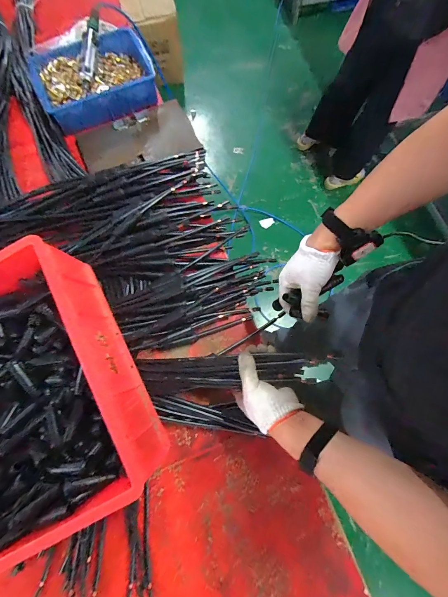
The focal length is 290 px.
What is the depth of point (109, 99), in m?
0.73
